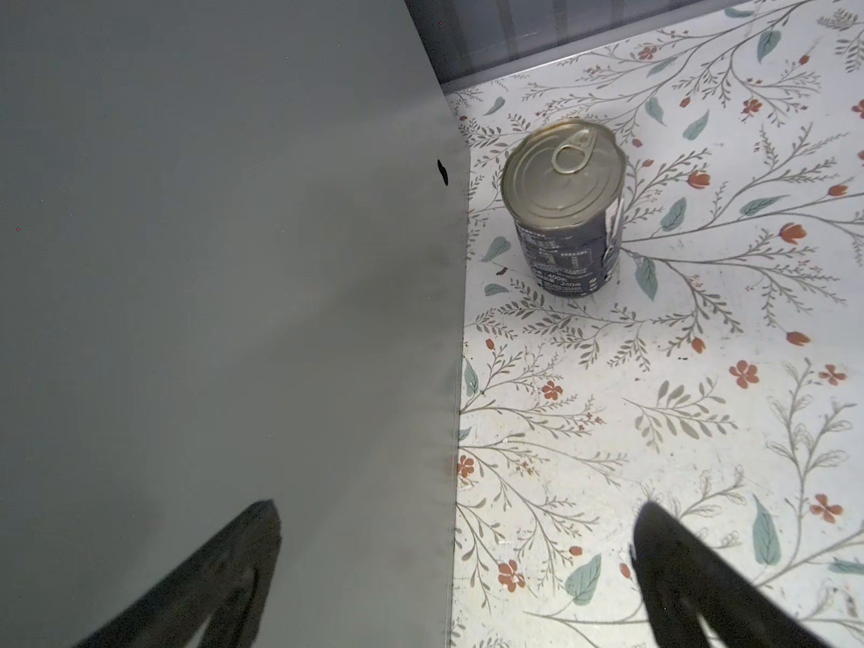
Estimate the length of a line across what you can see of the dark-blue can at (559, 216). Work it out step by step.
Actual span ≈ 11.9 cm
Endpoints: (552, 293), (568, 120)
Span in the image = √((568 - 552)² + (293 - 120)²) = 174 px
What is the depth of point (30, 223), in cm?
7.7
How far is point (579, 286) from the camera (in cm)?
28.2
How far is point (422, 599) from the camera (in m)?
0.227
